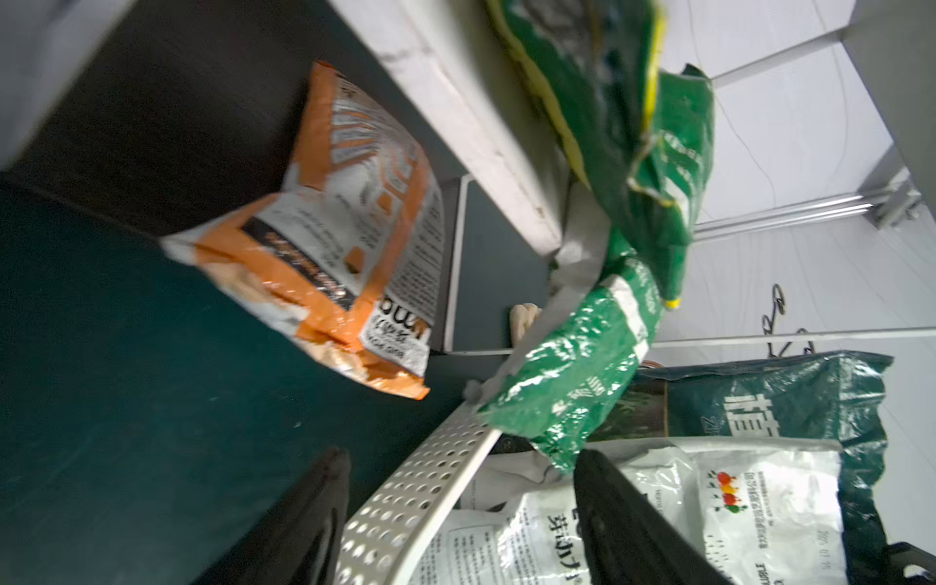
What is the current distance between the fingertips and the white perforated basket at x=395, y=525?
12.5 centimetres.
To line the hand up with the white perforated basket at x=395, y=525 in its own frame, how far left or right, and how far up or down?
Left by 3.8 centimetres, down by 11.0 centimetres.
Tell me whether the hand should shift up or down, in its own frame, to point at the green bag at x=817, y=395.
Down.
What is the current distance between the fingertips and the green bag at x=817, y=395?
31.8 centimetres.
